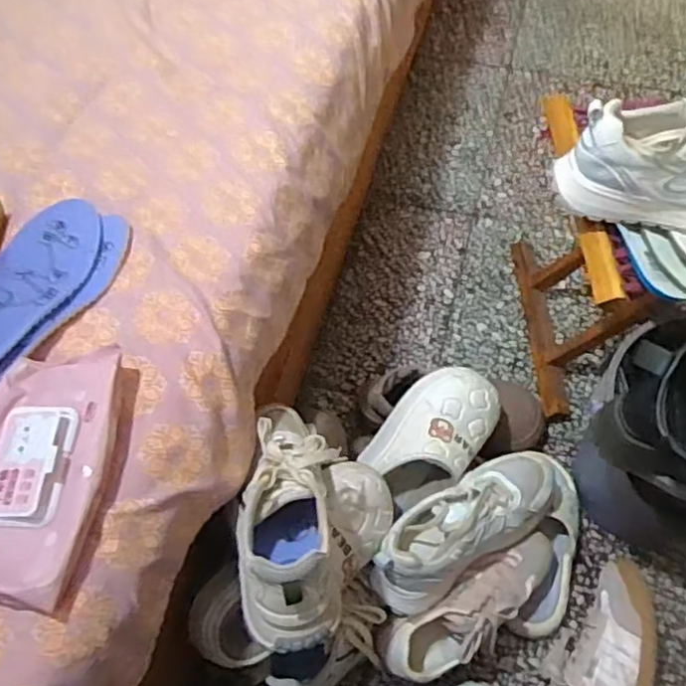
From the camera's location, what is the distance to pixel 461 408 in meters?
0.819

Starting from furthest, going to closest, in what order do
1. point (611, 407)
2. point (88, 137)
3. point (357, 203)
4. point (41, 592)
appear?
1. point (357, 203)
2. point (88, 137)
3. point (611, 407)
4. point (41, 592)

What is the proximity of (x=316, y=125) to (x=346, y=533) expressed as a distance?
46.0cm

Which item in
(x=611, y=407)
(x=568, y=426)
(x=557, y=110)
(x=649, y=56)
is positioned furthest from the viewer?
(x=649, y=56)

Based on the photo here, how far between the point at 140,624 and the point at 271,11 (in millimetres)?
726

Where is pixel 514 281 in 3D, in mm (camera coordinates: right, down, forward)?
(286, -100, 1097)

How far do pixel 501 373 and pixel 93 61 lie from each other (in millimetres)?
697

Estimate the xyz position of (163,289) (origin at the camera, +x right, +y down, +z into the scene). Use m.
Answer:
(-0.169, -0.049, 0.635)

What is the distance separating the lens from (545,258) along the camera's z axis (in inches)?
44.76

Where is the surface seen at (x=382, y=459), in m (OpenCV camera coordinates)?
(0.048, 0.143, 0.791)

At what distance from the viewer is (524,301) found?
106.6cm

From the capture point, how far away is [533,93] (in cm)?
135.5

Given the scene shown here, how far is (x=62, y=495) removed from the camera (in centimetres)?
51.5

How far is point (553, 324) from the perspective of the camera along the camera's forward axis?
1031mm

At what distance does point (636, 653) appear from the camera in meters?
0.715

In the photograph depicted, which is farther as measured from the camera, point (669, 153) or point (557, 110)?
point (557, 110)

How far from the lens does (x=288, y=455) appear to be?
2.073 ft

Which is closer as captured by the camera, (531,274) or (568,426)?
(568,426)

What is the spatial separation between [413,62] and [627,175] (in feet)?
2.807

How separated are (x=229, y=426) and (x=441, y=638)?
0.406 metres

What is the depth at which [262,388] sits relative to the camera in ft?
2.757

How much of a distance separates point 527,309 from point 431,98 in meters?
0.547

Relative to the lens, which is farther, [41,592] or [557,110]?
[557,110]
